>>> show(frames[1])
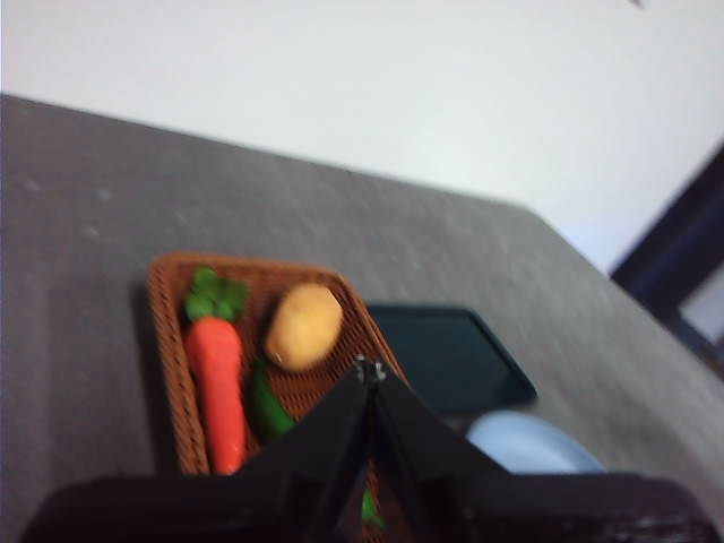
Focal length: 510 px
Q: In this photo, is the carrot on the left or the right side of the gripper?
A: left
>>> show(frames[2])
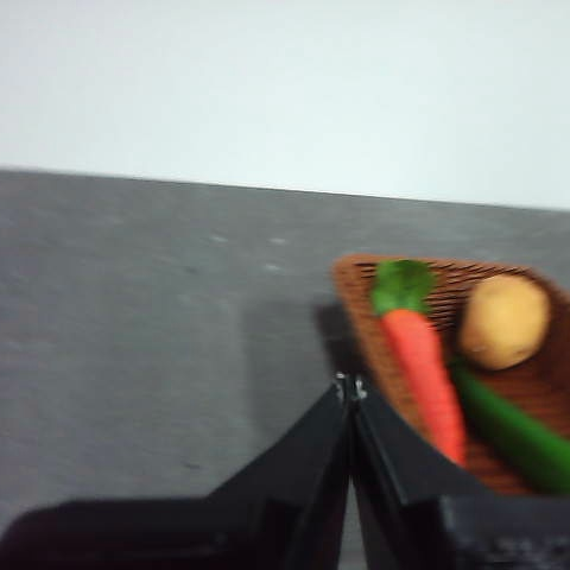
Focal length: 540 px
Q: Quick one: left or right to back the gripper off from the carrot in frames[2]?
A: left
